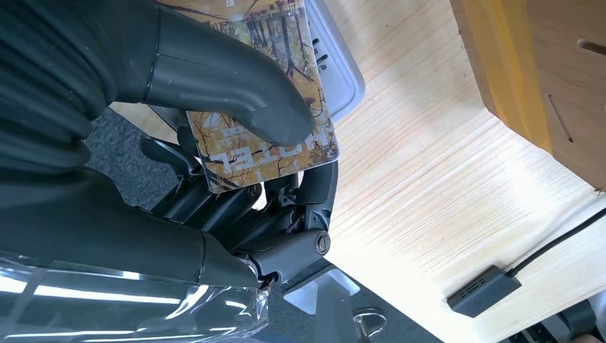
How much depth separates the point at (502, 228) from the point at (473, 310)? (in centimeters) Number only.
5.7
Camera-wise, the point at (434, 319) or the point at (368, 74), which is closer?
point at (368, 74)
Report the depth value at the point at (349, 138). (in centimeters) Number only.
20.0
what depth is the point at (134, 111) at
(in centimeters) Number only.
15.6
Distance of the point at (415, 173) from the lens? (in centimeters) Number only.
22.8
